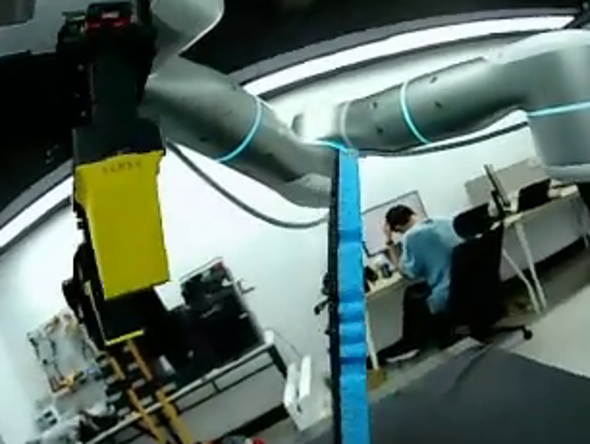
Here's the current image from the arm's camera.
Farther one, pixel (392, 427) or pixel (326, 39)?
(1) pixel (326, 39) (2) pixel (392, 427)
1
What's the range from the camera to pixel (60, 246)?
(1) 0.9 m (2) 3.2 m (3) 1.7 m
2
How far is pixel (326, 39) away from pixel (290, 83)?
(1) 0.3 m (2) 0.5 m
2
What's the range from the camera to pixel (540, 327)?
(1) 23.6 m (2) 5.1 m (3) 2.4 m (4) 11.0 m
3
Find the depth of pixel (238, 147).
(1) 0.8 m (2) 0.5 m (3) 0.3 m (4) 1.3 m
2
Find the depth of pixel (290, 83).
(1) 2.3 m (2) 3.4 m
2
